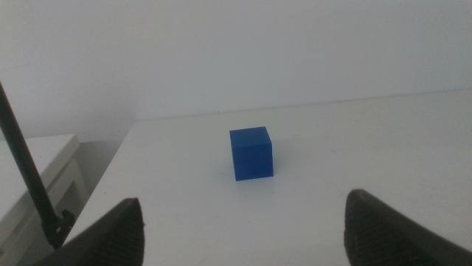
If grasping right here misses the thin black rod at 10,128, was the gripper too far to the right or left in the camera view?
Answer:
Right.
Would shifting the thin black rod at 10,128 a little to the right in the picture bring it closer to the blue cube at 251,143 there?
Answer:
Yes.
